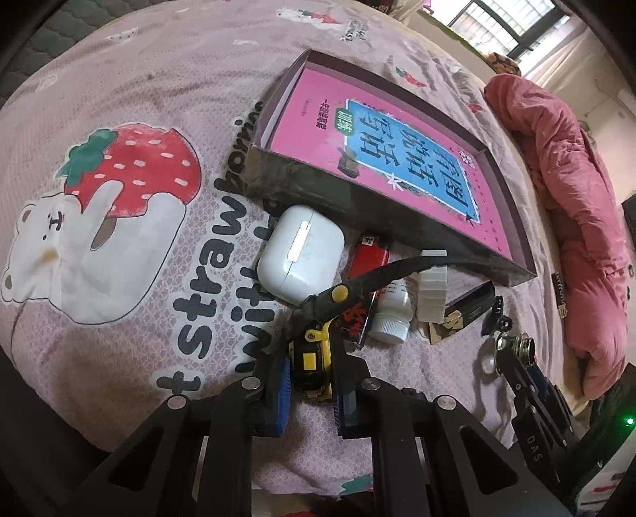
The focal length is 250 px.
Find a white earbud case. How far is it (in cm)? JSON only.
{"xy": [301, 250], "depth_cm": 13.4}
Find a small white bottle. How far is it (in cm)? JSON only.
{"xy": [392, 313], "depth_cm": 14.3}
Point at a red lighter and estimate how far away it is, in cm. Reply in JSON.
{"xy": [372, 256], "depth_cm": 15.8}
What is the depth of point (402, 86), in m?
0.305
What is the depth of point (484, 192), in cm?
26.1
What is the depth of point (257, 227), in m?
0.143
